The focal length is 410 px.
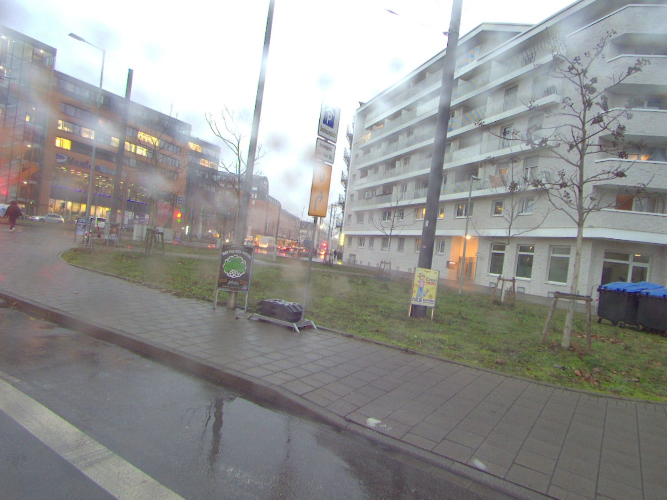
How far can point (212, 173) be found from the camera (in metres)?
13.0

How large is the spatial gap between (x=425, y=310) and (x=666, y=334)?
819 cm

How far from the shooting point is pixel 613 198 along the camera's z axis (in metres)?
23.5

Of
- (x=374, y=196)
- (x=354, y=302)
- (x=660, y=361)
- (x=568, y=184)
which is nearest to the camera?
(x=568, y=184)

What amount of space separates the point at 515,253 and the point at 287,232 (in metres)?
25.9

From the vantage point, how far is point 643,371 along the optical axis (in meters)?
6.64

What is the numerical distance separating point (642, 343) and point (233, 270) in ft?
33.9

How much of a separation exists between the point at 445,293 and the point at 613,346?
1000 centimetres

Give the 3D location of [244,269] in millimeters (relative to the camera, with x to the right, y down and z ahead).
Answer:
(-1773, 389, 8367)

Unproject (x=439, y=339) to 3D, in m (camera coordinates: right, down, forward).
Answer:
(2.04, 1.65, 7.74)

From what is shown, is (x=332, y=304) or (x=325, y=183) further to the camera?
(x=332, y=304)

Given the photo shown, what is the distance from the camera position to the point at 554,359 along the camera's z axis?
6.95 meters

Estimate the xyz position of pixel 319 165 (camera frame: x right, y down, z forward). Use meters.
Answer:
(-0.23, -1.37, 7.01)

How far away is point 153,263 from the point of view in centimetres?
1603

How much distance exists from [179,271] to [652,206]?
26.5 m

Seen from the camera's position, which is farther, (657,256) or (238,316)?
(657,256)

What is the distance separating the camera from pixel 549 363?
260 inches

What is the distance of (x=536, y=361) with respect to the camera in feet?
22.2

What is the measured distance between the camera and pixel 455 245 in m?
36.3

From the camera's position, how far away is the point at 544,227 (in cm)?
2627

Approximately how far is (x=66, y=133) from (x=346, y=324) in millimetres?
92323

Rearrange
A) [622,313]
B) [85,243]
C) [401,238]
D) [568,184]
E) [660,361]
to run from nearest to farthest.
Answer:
[568,184]
[660,361]
[622,313]
[85,243]
[401,238]

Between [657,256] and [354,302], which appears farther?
[657,256]
